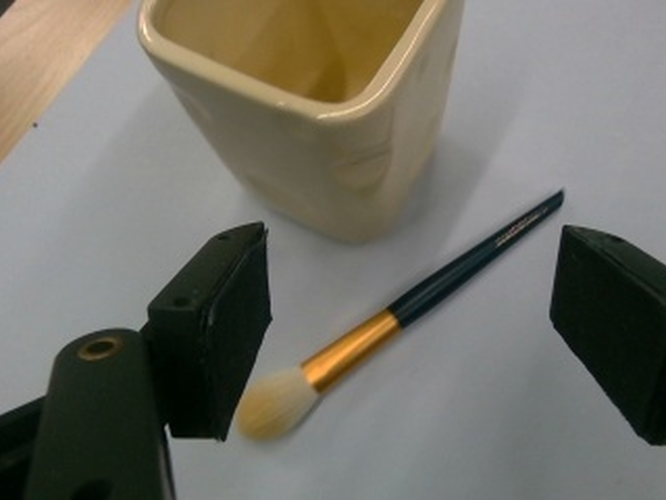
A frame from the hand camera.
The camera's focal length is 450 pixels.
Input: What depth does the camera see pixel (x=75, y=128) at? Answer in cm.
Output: 26.5 centimetres.
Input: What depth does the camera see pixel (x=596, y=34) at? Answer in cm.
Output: 24.0 centimetres.
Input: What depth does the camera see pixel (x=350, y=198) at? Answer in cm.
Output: 16.1 centimetres.
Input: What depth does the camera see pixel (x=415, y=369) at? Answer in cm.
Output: 20.3 centimetres.
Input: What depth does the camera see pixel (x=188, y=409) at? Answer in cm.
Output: 7.9 centimetres.
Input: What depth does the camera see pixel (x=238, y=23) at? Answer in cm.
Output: 17.3 centimetres.
